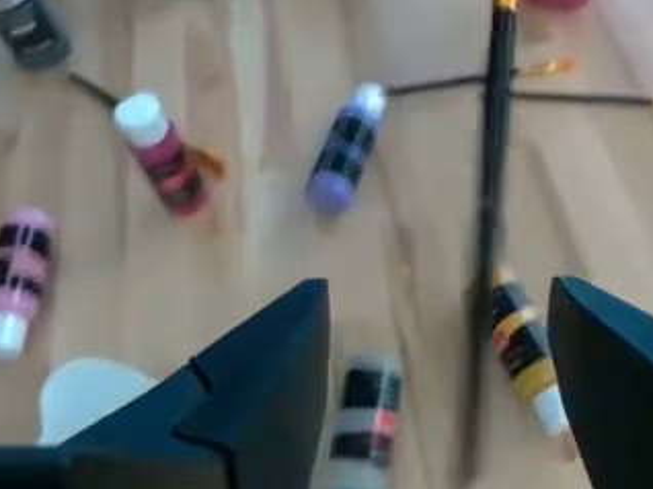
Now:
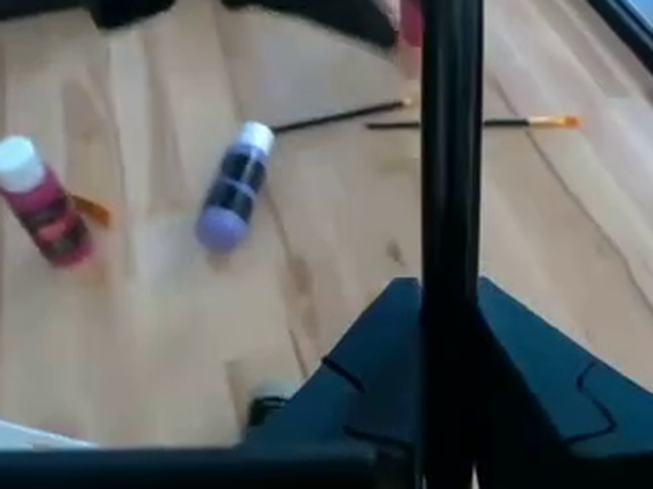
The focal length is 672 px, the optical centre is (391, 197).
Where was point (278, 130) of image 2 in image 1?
[392, 92]
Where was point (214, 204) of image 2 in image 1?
[325, 167]
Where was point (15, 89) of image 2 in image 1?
[141, 33]
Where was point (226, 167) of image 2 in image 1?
[338, 129]
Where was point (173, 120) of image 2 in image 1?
[288, 74]
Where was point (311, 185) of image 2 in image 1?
[420, 152]
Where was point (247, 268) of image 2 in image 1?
[353, 232]
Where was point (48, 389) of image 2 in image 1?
[164, 332]
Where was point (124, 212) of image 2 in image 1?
[237, 164]
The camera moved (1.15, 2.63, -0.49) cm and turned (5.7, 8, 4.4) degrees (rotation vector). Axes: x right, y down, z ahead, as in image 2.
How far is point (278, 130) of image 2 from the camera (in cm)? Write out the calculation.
In image 1: (392, 92)
Lens distortion: small
Without the rotation = (392, 92) rotated by (-5.7, -8, -4.4) degrees = (293, 163)
Shift in y = 163 - 130 = 33 px
Pixels from centre = 163 - 197 = -34 px
Depth = (focal length * move down - pixels from centre * move ahead) / shift = (672 * 2.63 - (-34) * (-0.49)) / 33 = (1767.36 - 16.66) / 33 = 1750.7 / 33 = 53.1 cm
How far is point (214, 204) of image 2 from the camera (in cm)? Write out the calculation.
In image 1: (325, 167)
Lens distortion: small
Without the rotation = (325, 167) rotated by (-5.7, -8, -4.4) degrees = (229, 243)
Shift in y = 243 - 204 = 39 px
Pixels from centre = 243 - 197 = 46 px
Depth = (focal length * move down - pixels from centre * move ahead) / shift = (672 * 2.63 - 46 * (-0.49)) / 39 = (1767.36 - (-22.54)) / 39 = 1789.9 / 39 = 45.9 cm
